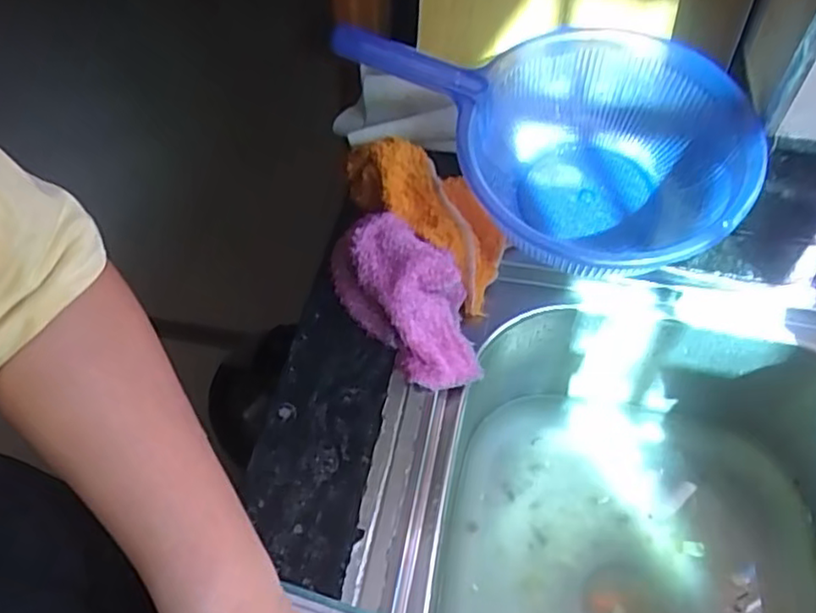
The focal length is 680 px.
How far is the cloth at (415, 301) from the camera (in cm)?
54.6
